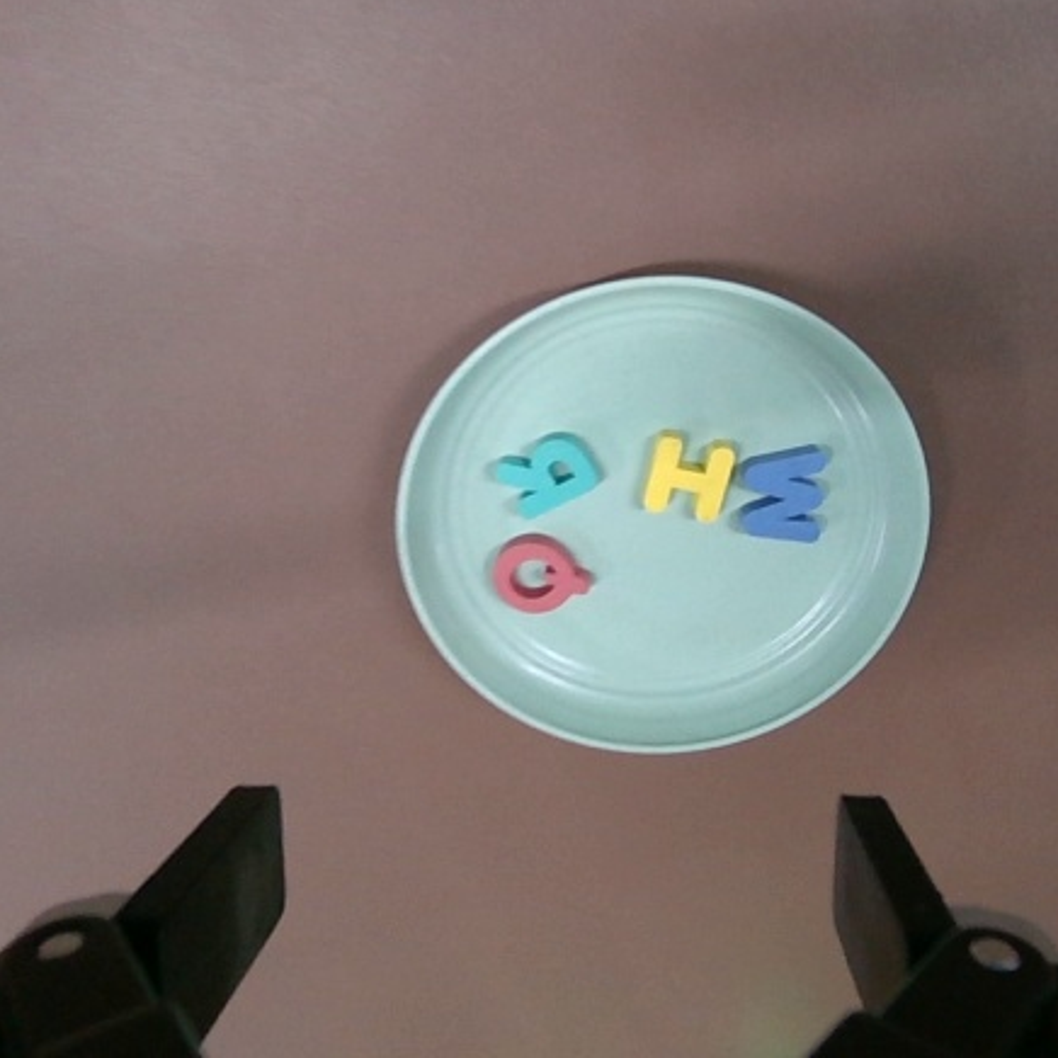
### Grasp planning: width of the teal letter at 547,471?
31 mm wide.

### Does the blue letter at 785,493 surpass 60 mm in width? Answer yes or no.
No

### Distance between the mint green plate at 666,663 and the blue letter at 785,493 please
Looks like 92 mm.

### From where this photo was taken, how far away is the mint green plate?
That's 401 mm.

